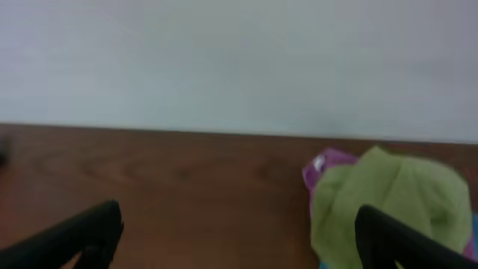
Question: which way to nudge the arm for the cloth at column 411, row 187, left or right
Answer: Right

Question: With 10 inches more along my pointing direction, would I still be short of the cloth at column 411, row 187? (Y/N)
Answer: N

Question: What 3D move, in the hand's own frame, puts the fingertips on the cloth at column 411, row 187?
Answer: Right by 8.4 inches, down by 4.4 inches, forward by 6.7 inches

